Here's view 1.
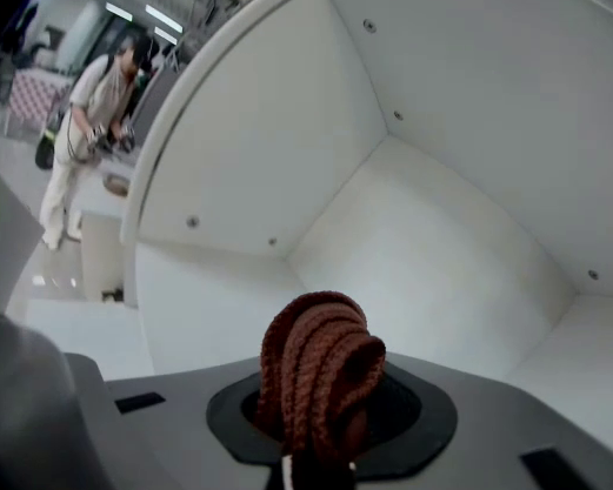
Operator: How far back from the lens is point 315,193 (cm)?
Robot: The distance from the camera to point 315,193 is 28.0cm.
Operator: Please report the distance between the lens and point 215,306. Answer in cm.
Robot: The z-distance from the camera to point 215,306 is 17.8cm.
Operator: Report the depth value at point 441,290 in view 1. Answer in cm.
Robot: Point 441,290 in view 1 has a depth from the camera of 18.7cm.
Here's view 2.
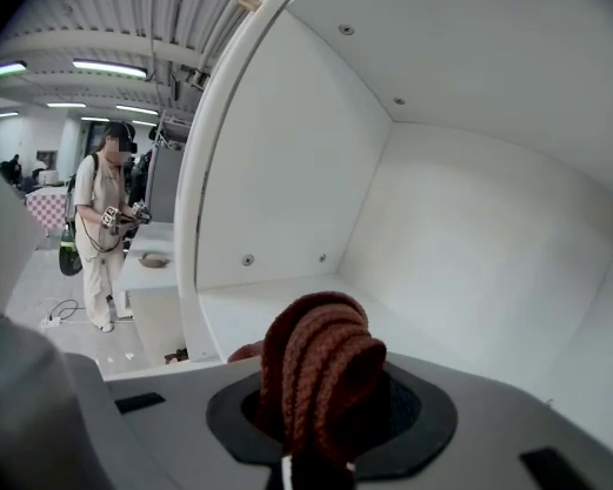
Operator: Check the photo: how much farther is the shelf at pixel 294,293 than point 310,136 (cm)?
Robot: The depth gap between point 310,136 and the farther shelf at pixel 294,293 is 4.2cm.
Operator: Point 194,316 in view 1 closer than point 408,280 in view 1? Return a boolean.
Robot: True
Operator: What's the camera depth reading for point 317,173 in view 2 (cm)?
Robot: The distance between the lens and point 317,173 in view 2 is 21.9cm.
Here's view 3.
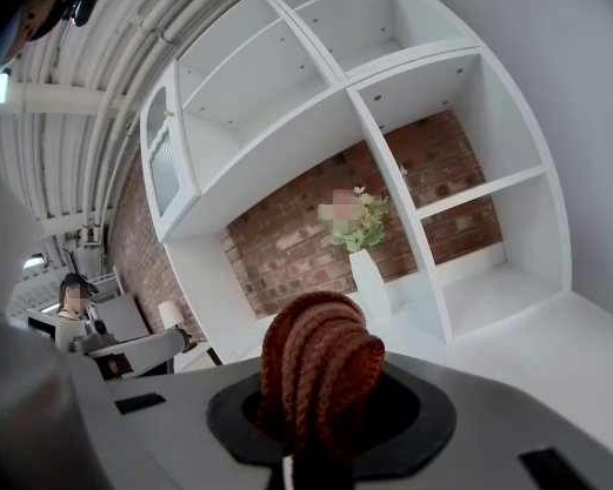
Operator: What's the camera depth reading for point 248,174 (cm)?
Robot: The camera's distance to point 248,174 comes out to 44.8cm.
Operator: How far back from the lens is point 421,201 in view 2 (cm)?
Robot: The camera sees point 421,201 in view 2 at a depth of 22.8cm.
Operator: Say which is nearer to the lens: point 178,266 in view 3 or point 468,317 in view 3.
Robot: Of point 178,266 in view 3 and point 468,317 in view 3, nearest the camera position is point 468,317 in view 3.
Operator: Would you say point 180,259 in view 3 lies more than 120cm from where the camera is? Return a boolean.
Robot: False
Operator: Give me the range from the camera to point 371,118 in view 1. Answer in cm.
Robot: Point 371,118 in view 1 lies at roughly 22.8cm from the camera.
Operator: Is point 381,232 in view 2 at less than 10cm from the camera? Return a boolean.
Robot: False
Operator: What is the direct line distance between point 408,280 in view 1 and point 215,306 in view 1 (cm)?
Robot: Measured in 3D, the distance from point 408,280 in view 1 to point 215,306 in view 1 is 24.2cm.
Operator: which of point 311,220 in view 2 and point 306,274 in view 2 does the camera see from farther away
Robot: Of point 311,220 in view 2 and point 306,274 in view 2, the one with the larger depth is point 306,274 in view 2.
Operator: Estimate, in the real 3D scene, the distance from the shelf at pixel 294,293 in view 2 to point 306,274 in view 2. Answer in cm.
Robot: distance from the shelf at pixel 294,293 in view 2 to point 306,274 in view 2 is roughly 5.5cm
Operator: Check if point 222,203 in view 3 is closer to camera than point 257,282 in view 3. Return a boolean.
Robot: True
